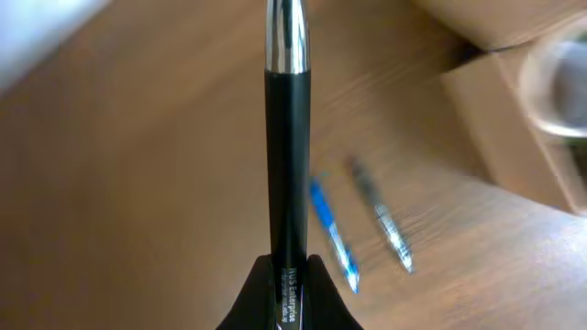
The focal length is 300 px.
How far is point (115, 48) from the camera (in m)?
0.340
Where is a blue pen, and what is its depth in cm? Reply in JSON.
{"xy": [325, 214], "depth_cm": 33.5}
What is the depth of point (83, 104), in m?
0.354
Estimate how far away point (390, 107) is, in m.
0.312
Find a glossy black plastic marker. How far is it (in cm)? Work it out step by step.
Pixel: (288, 235)
Edge pixels: (268, 165), (307, 165)
Apparent size = 307 − 268 = 39 px
Real size ≈ 1.0 cm
Depth = focal length × real size / apparent size = 300 × 1.0 / 39 = 7.7 cm
